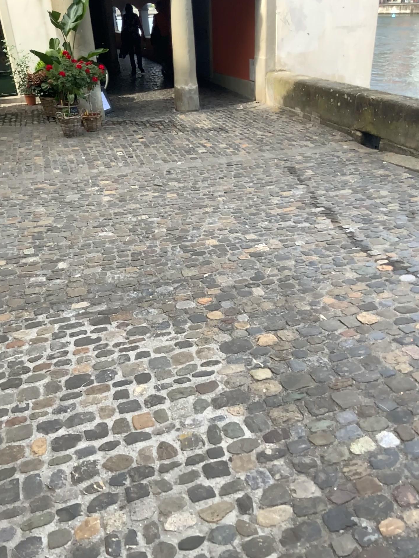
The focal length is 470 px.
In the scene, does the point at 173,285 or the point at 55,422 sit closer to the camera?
the point at 55,422

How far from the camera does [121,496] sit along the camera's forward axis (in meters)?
1.68

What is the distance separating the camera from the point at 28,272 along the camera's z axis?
319 cm

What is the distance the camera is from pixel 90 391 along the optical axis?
2.15m

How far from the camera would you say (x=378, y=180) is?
4.96 m

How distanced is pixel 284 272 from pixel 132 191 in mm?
2152

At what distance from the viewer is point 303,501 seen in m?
1.65

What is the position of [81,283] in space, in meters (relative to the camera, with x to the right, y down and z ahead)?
(-0.83, 0.03, 3.04)

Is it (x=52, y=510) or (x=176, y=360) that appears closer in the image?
(x=52, y=510)

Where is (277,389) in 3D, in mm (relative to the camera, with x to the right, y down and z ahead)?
(313, 508, 2155)

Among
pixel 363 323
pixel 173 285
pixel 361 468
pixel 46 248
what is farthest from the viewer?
pixel 46 248

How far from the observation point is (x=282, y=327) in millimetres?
2585

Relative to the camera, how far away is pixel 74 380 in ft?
7.27

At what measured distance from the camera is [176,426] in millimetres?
1960

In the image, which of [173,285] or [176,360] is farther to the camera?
[173,285]

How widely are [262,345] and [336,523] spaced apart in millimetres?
1005

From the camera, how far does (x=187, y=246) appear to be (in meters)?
3.52

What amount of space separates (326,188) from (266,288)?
2140 millimetres

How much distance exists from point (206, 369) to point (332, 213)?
7.80ft

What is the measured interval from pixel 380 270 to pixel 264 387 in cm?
146

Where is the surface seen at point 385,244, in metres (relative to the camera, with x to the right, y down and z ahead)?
(1.34, -0.27, 3.55)

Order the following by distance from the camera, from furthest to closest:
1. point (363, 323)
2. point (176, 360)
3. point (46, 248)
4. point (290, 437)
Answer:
point (46, 248) > point (363, 323) > point (176, 360) > point (290, 437)

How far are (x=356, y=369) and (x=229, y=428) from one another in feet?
2.41
